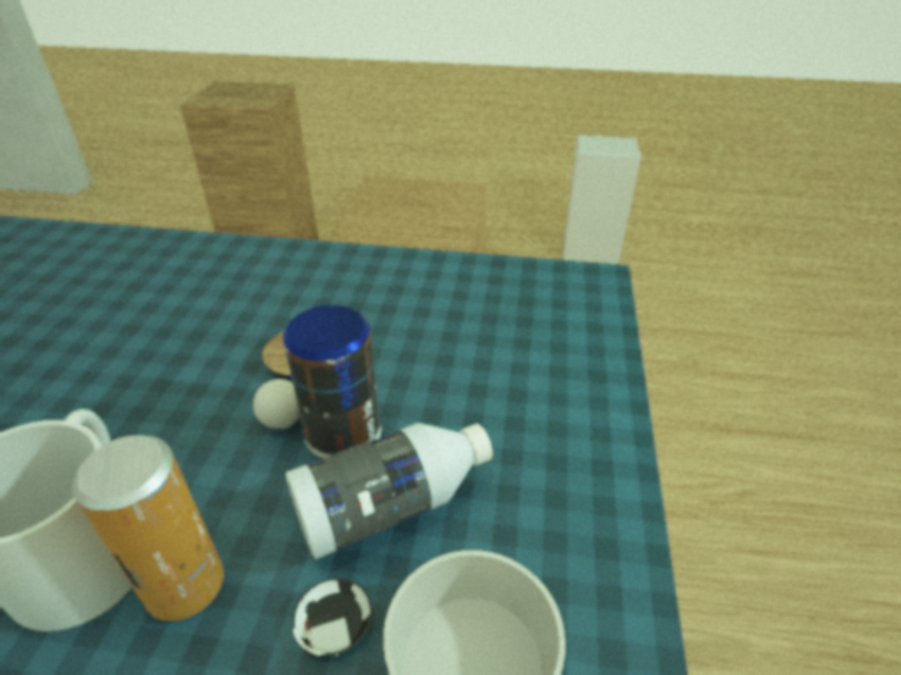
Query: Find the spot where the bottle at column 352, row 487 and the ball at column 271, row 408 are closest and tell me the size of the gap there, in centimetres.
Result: 7.5 centimetres
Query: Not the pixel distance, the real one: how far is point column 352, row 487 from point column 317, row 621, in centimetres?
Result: 9.0 centimetres
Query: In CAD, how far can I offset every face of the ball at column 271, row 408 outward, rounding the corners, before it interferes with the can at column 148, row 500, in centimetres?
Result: 11.4 centimetres
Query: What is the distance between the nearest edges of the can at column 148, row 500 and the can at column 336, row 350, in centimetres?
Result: 10.9 centimetres
